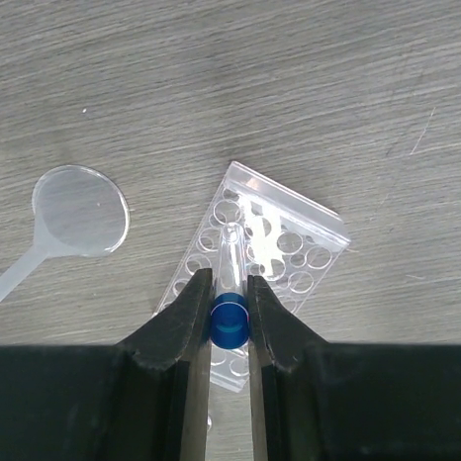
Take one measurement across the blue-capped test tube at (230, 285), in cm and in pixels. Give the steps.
Actual size ≈ 1.0 cm
Endpoints: (215, 285), (244, 285)
Size in pixels = 244 - 215 = 29 px
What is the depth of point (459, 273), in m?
0.25
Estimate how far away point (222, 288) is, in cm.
13.3
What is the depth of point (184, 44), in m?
0.20
